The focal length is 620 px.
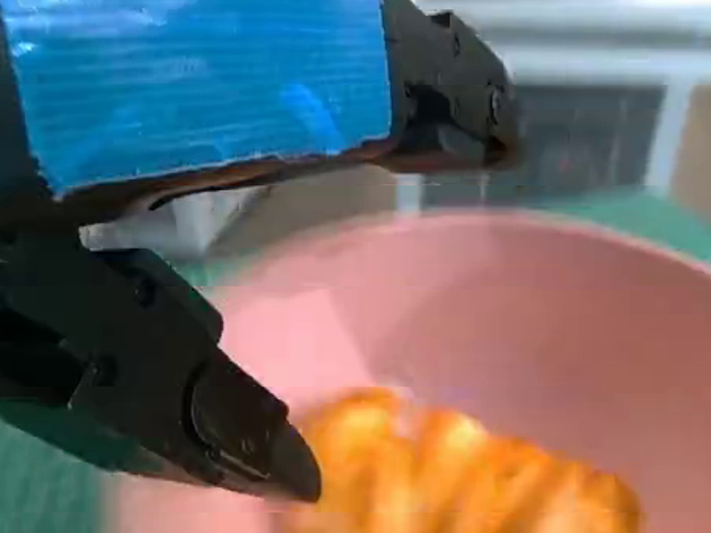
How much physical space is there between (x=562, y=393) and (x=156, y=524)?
0.161 metres

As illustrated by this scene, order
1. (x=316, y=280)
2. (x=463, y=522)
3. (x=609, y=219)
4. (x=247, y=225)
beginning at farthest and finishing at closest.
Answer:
1. (x=247, y=225)
2. (x=609, y=219)
3. (x=316, y=280)
4. (x=463, y=522)

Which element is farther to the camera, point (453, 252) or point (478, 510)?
point (453, 252)

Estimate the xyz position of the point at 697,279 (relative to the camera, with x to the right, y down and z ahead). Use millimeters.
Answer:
(119, 4, 208)

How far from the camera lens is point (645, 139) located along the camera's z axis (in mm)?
1058

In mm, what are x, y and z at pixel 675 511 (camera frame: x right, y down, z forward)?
(104, 80, 197)

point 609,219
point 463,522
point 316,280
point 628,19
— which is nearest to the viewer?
point 463,522

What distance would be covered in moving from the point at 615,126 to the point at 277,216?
869 millimetres

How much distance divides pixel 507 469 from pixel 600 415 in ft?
0.243

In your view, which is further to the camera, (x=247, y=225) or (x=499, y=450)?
(x=247, y=225)

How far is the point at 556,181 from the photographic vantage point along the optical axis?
3.729 feet

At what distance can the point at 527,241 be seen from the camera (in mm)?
242

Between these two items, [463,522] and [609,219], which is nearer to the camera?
[463,522]

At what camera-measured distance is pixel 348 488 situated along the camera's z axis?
0.176m

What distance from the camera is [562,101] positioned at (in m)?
1.052

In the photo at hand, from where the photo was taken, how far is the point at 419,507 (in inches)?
6.68

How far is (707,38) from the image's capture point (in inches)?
35.72

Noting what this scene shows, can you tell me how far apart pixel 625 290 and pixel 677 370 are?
3.4 cm

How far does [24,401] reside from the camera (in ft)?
0.246

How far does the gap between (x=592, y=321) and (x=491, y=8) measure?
2.676 feet

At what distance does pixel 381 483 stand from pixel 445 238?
10.4 centimetres

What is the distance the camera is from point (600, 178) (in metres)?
1.124

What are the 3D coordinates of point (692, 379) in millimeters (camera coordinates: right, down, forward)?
(117, 39, 208)
